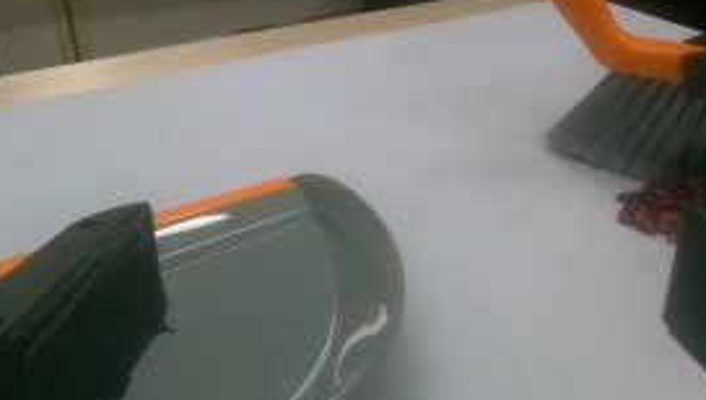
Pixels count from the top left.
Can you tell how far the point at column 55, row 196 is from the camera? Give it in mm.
About 275 millimeters.
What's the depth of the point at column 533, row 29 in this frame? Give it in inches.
About 21.3 inches.
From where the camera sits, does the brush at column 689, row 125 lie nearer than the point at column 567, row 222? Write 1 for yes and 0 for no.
0
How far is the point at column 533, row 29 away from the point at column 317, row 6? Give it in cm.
About 126.2 centimeters.
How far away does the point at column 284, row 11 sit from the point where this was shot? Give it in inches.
About 64.7 inches.
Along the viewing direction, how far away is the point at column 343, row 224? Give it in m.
About 0.260 meters.
